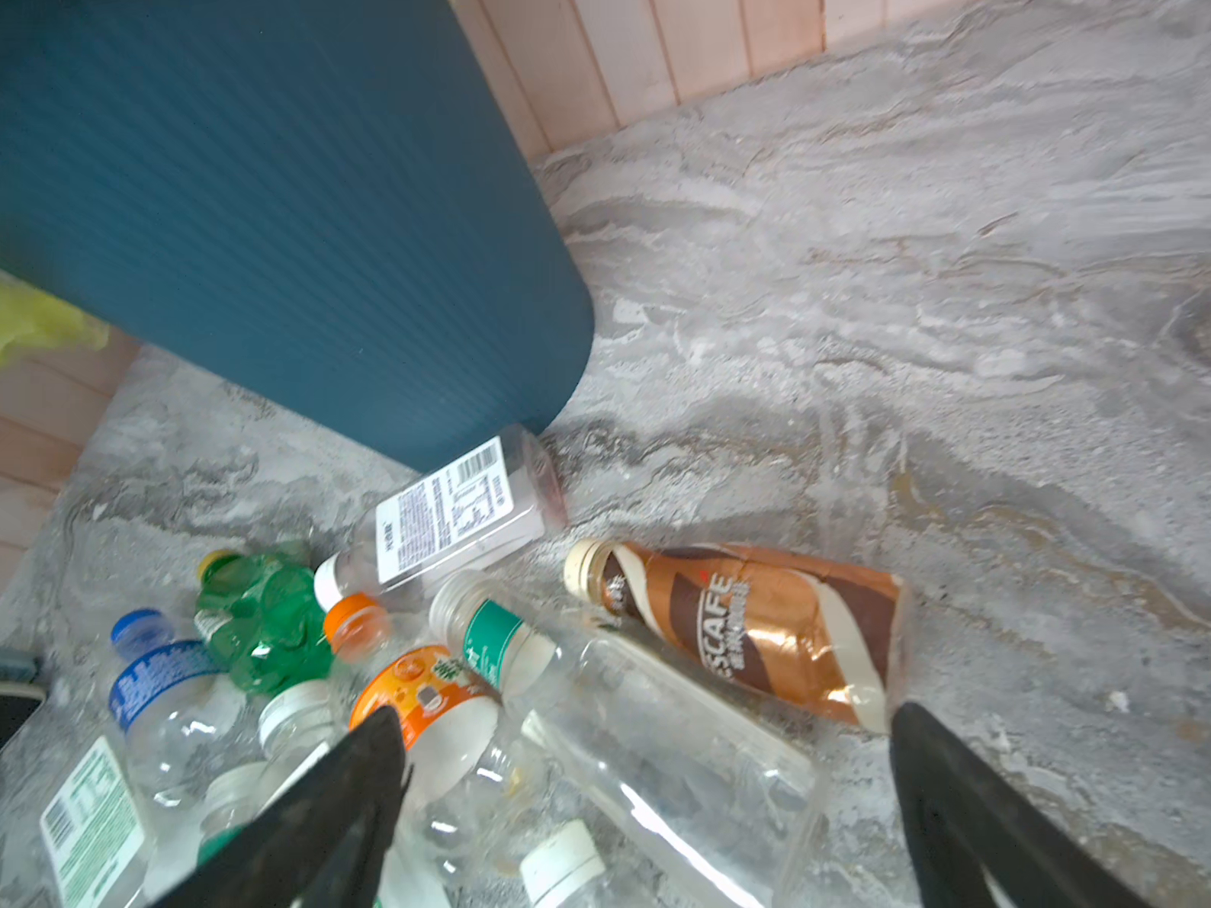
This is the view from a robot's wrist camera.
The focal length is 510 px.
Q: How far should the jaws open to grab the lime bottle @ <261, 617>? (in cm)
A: approx. 7.9cm
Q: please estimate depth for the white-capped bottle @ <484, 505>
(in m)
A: approx. 0.298m
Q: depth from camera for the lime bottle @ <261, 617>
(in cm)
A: approx. 32.5cm
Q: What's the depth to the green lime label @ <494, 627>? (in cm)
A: approx. 25.3cm
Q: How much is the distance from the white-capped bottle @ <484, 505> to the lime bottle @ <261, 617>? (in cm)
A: approx. 16.7cm
